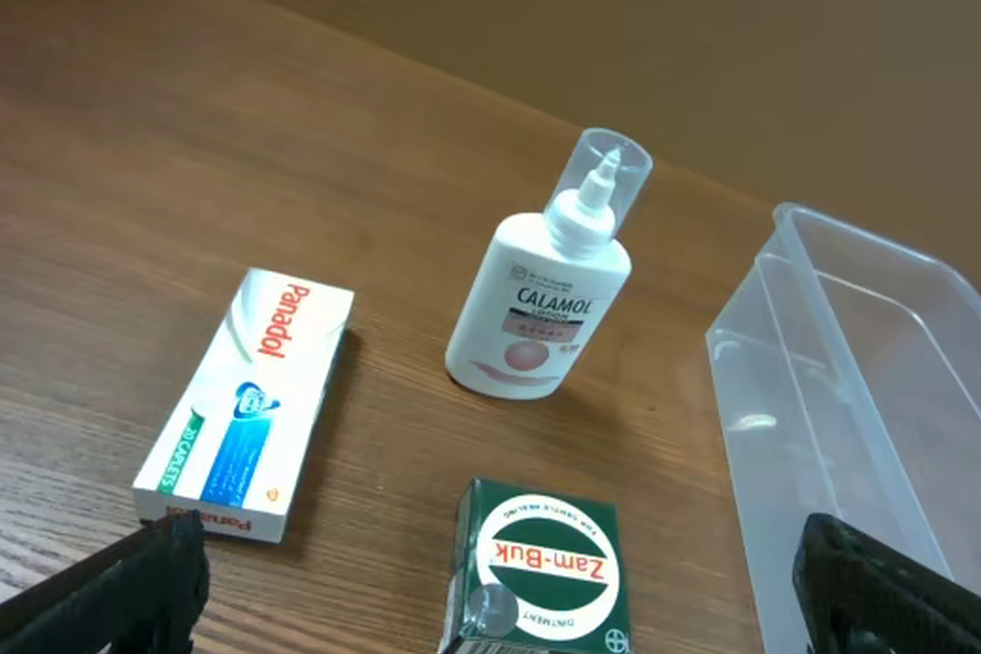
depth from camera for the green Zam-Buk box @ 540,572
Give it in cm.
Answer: Somewhere near 22.4 centimetres.
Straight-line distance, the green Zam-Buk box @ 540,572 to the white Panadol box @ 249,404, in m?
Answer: Estimated: 0.127 metres.
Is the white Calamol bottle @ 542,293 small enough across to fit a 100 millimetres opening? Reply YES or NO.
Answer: YES
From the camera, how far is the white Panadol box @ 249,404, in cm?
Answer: I'd say 23.4 centimetres.
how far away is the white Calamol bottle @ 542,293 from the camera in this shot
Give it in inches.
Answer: About 10.2 inches.
